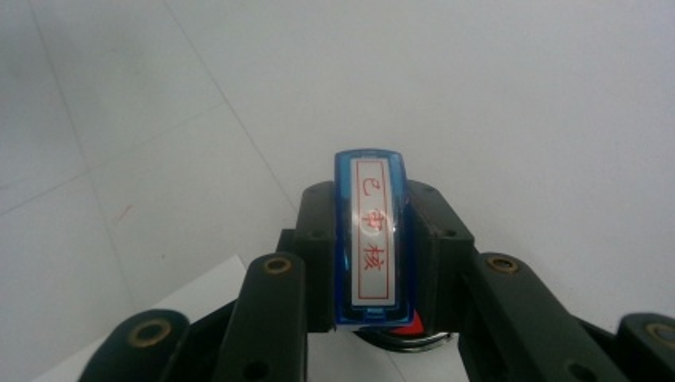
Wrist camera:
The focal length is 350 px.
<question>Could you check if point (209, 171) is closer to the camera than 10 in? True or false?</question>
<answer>true</answer>
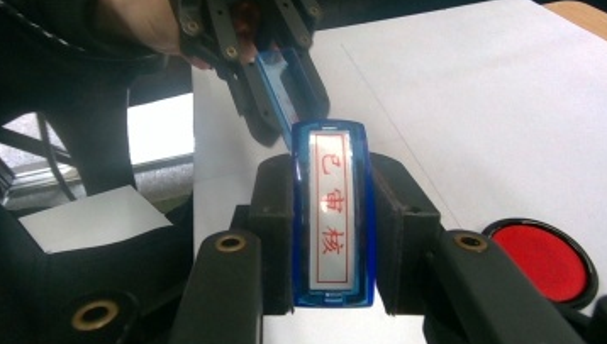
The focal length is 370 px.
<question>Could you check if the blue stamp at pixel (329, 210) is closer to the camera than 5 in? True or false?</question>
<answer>true</answer>
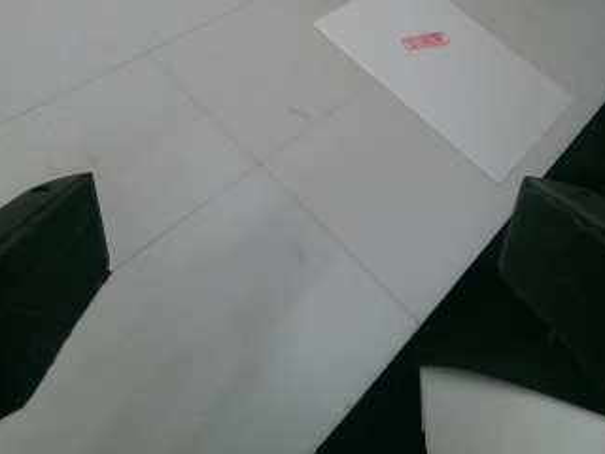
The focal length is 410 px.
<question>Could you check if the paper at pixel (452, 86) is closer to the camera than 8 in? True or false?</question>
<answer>false</answer>
